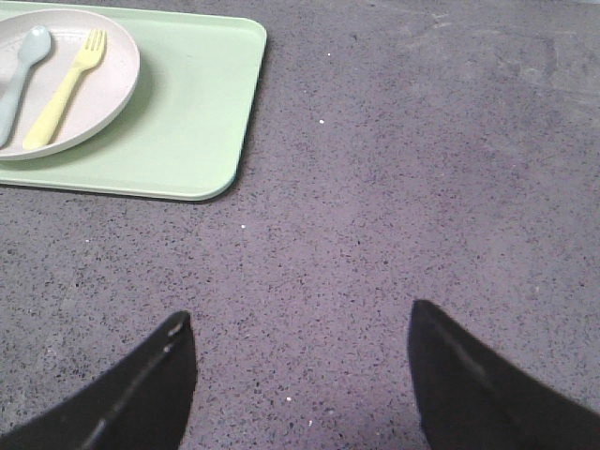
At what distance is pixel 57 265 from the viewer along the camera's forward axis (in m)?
0.352

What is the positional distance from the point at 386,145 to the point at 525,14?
29.7cm

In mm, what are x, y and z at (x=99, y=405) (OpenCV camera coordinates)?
(-31, 30, 74)

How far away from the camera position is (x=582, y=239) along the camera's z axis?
0.375 meters

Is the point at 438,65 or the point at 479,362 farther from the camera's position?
the point at 438,65

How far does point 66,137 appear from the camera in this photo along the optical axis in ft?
1.415

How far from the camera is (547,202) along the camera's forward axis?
15.62 inches

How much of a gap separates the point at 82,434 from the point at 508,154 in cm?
43.7

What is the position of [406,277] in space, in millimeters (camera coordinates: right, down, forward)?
(83, 48, 351)

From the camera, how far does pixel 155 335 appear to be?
0.323 ft

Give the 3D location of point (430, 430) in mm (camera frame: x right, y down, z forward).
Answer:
(29, 47, 101)

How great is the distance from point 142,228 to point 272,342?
0.143 metres

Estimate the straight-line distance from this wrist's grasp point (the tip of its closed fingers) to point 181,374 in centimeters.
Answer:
3.3

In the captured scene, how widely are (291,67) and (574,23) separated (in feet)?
1.153

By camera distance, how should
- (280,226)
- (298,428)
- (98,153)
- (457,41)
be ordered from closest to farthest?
1. (298,428)
2. (280,226)
3. (98,153)
4. (457,41)

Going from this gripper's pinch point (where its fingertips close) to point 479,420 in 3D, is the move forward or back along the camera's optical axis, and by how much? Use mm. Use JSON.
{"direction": "back", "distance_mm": 41}

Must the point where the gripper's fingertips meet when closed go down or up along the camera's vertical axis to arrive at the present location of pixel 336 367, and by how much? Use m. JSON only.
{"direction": "down", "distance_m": 0.071}

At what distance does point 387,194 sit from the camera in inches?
15.70

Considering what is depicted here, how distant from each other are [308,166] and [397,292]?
140 millimetres

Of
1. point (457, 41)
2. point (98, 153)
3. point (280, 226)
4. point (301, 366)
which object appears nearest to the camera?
point (301, 366)

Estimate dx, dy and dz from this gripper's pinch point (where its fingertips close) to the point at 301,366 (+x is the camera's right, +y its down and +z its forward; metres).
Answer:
(0.000, 0.070, 0.194)

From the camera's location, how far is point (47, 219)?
37.7 cm

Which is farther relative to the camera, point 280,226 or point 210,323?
point 280,226

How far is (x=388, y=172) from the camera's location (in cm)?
41.4

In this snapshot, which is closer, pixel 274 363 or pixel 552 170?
pixel 274 363

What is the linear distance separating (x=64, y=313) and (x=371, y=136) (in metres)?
0.298

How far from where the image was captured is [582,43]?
1.759 feet
